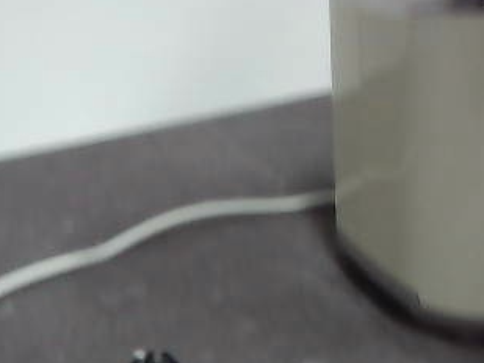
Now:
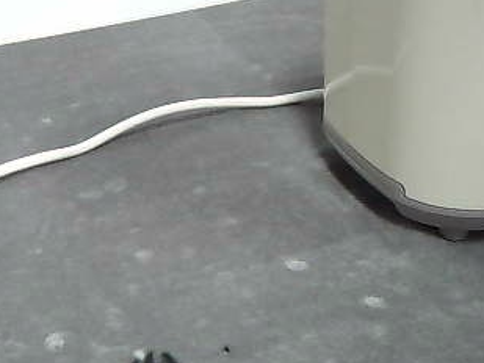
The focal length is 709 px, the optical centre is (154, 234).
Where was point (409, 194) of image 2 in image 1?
[422, 298]
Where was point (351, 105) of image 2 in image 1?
[362, 210]
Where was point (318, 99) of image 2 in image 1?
[330, 204]
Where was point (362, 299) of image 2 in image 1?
out of view
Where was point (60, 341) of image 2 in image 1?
out of view
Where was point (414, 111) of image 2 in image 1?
[422, 220]
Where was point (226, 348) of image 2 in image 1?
out of view
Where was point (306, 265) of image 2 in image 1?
out of view
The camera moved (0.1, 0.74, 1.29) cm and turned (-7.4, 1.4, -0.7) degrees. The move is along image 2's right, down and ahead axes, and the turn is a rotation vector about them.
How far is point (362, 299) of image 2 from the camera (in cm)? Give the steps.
In image 1: out of view, so can't triangulate
Depth by eye ≈ 32.8 cm
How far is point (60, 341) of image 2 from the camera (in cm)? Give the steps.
In image 1: out of view, so can't triangulate
Depth by eye ≈ 32.9 cm
